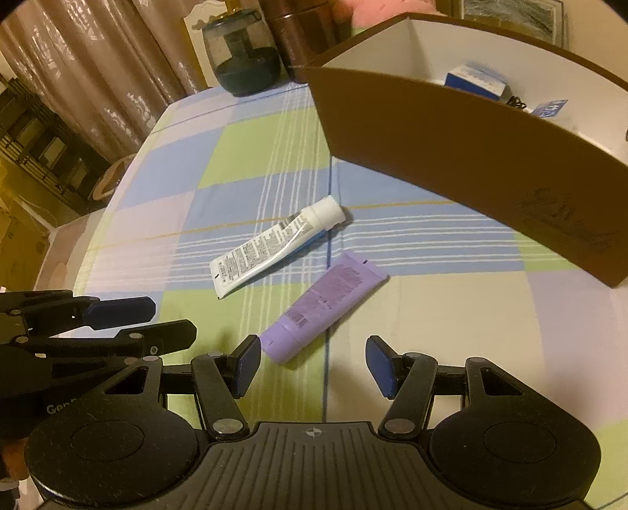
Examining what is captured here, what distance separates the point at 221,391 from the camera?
72mm

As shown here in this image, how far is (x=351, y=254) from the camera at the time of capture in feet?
0.81

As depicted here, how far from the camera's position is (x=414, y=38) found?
307 mm

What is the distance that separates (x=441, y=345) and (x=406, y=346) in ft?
0.09

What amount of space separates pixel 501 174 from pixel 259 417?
0.26 metres

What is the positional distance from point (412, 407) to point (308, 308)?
0.15 metres

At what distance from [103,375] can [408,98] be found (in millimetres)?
249

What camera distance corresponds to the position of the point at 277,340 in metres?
0.20

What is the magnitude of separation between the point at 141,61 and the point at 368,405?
1700 millimetres

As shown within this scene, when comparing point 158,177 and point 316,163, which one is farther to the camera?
point 158,177

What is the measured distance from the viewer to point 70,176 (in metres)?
1.44

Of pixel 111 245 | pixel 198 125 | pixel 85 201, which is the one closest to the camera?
pixel 111 245

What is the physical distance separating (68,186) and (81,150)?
310mm

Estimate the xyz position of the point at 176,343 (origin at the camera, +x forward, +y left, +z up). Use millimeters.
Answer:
(153, 79, -41)

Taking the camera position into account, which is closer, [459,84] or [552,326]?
[552,326]

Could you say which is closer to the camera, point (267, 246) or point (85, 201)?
point (267, 246)

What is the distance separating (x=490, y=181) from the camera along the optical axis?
196 millimetres

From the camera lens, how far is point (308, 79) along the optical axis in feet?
0.75

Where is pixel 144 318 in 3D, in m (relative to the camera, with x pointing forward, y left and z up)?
(0.185, 0.120, -0.033)

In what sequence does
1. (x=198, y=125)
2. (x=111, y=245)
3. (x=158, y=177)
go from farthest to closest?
(x=198, y=125) > (x=158, y=177) > (x=111, y=245)

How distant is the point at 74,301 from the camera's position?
140 millimetres

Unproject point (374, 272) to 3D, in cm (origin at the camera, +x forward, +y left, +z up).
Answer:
(23.1, -5.0, 0.0)

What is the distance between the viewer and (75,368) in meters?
0.08
